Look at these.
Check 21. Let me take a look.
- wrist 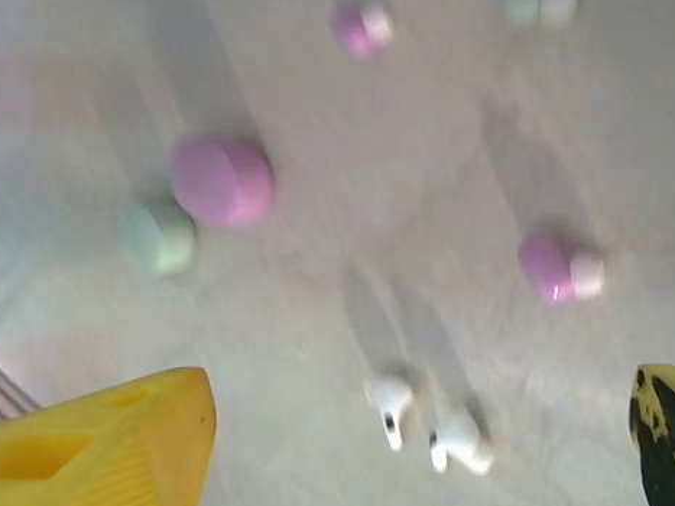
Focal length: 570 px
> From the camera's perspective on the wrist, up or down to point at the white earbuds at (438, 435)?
down
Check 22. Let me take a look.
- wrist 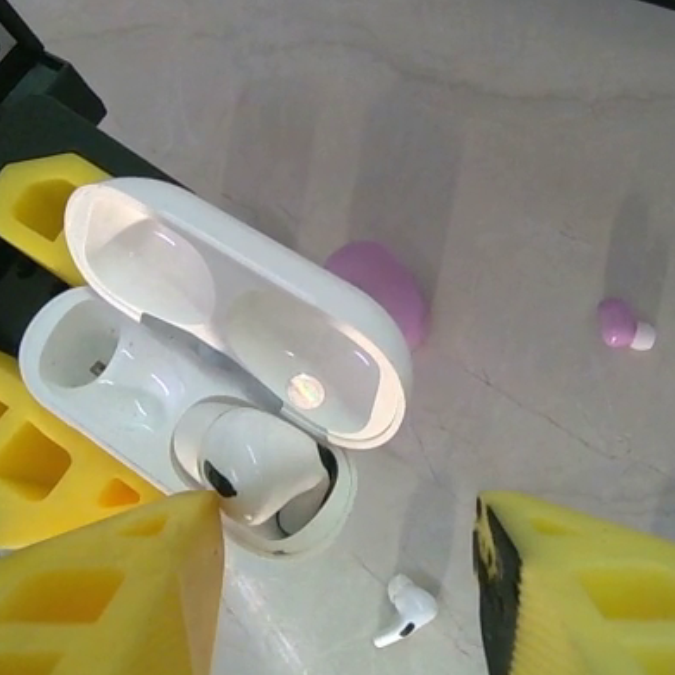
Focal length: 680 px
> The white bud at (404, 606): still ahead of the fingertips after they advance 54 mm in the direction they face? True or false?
true
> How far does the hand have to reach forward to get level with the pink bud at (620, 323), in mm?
182 mm
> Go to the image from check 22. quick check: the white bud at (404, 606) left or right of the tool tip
right
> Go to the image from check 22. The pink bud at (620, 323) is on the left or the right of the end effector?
right
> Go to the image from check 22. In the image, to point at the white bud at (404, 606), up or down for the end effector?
down
